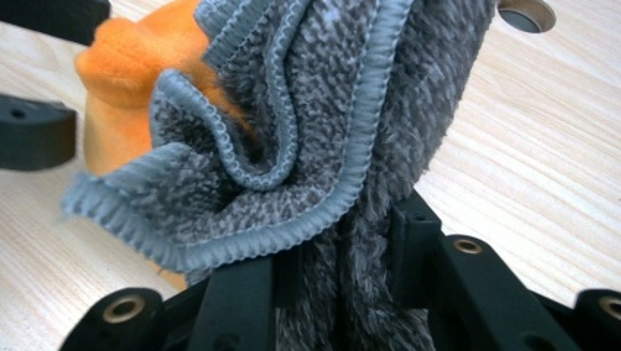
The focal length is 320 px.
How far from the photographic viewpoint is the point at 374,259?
81 millimetres

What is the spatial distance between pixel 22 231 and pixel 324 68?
0.20m

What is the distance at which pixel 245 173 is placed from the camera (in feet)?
0.26

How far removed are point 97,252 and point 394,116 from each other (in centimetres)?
17.8

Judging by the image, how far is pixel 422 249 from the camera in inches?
2.94

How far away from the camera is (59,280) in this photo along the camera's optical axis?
0.549 ft

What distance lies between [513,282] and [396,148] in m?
0.04

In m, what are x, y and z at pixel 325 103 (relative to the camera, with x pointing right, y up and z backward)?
(0.004, 0.016, -0.071)

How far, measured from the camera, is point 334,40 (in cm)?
6.7

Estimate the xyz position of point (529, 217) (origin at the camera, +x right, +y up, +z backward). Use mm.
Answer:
(138, -26, -197)

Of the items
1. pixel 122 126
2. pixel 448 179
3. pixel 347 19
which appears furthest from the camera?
pixel 448 179

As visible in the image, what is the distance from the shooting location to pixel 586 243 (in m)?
0.19

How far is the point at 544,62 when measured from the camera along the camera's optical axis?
9.89 inches

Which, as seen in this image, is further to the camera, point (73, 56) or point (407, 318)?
point (73, 56)

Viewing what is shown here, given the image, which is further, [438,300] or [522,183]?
[522,183]

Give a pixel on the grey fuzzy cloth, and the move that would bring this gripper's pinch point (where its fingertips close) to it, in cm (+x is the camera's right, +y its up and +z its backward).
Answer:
[308,125], offset (-0.9, 2.0, 3.8)

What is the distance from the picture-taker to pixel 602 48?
260 mm
